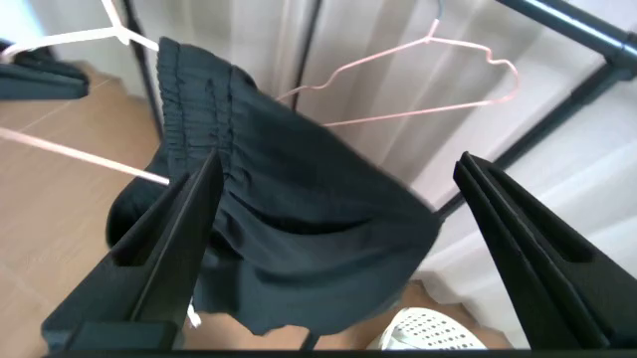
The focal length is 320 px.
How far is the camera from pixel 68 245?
114.0 centimetres

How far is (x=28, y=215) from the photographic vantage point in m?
1.16

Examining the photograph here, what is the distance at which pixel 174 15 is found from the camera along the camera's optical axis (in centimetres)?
80.9

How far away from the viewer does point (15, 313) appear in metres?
0.99

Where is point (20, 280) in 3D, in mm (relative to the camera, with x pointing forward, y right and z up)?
(1039, -973, -333)

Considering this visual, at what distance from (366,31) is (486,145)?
36.5 centimetres

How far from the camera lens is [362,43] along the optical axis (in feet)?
2.29

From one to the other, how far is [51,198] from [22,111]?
0.49 m

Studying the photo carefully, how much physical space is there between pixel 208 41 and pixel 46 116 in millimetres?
1070

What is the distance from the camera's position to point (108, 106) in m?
1.47

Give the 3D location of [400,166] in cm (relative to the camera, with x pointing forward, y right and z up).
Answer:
(90.5, 23.7, 3.7)

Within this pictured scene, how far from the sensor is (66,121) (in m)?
1.41

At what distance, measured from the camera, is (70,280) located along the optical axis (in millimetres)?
1078

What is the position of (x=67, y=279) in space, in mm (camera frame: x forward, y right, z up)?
(1077, -850, -342)

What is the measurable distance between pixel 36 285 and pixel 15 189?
414 millimetres

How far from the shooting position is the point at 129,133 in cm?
144.5
